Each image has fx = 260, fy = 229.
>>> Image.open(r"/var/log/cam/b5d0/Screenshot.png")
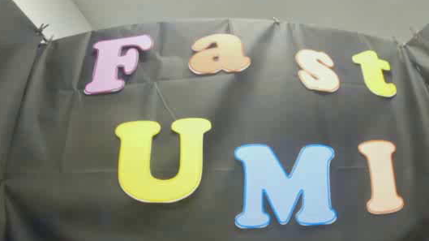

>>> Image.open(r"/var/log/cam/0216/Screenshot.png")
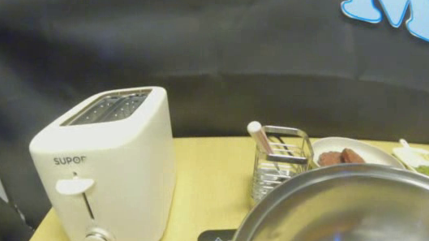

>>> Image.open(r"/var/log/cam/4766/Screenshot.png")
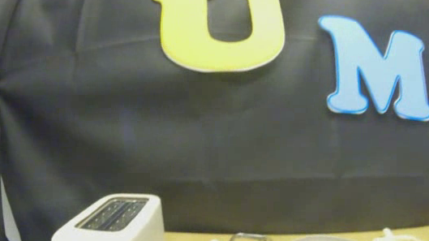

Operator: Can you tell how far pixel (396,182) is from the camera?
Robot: 60.3 centimetres
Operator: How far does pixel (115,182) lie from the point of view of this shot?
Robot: 63.3 centimetres
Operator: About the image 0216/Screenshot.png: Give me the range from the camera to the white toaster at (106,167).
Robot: 22.1 centimetres
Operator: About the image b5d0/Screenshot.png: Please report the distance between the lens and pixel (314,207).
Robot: 84.7 centimetres
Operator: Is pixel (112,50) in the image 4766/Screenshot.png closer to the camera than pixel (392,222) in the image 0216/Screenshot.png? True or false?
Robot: false
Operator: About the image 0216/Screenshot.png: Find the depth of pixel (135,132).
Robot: 23.9 centimetres
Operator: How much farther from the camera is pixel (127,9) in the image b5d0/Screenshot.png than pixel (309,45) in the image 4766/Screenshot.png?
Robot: 201.2 centimetres
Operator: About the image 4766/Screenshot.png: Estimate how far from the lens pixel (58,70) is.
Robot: 63.4 centimetres
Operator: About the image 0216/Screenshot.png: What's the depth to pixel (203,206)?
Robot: 37.5 centimetres
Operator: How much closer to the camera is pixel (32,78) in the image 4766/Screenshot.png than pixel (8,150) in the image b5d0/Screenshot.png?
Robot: 24.5 centimetres
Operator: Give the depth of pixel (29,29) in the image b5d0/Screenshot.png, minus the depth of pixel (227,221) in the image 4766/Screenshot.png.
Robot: 48.5 centimetres
